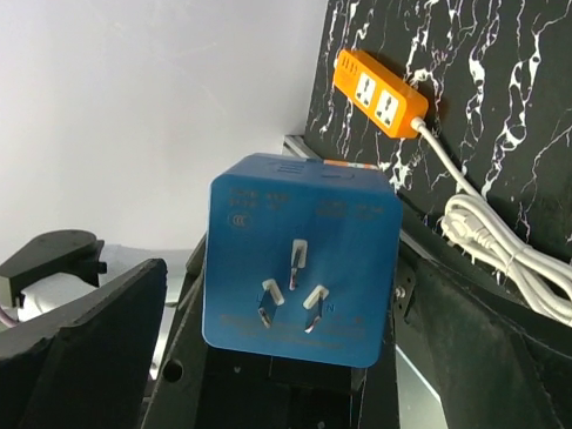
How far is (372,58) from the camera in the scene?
1.887 ft

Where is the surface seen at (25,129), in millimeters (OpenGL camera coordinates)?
(-376, 122, -662)

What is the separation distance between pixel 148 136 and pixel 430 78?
0.450m

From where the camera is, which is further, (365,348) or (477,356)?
(365,348)

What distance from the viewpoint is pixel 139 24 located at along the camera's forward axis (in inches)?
25.49

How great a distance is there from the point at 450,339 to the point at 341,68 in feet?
1.759

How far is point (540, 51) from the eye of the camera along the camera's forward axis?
0.375m

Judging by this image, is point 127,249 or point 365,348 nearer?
point 365,348

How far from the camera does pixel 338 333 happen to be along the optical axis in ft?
0.485

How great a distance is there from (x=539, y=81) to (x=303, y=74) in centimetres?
44.7

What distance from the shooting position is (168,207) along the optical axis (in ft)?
2.685

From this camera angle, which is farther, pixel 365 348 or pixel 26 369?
pixel 365 348

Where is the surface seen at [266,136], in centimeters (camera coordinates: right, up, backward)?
(-3.6, 13.9, -82.1)

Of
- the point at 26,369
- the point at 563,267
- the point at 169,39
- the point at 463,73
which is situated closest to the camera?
the point at 26,369

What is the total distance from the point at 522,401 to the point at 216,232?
9.5 cm

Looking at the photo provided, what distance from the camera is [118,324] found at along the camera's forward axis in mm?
110

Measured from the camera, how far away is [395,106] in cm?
50.6

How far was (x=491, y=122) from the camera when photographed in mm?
428

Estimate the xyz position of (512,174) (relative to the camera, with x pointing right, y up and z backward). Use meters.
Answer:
(0.206, 0.036, -0.411)

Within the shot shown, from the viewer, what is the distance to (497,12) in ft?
1.347

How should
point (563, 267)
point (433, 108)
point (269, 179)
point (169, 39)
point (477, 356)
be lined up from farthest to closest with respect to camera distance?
point (169, 39) > point (433, 108) > point (563, 267) > point (269, 179) > point (477, 356)

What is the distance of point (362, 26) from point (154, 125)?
354mm
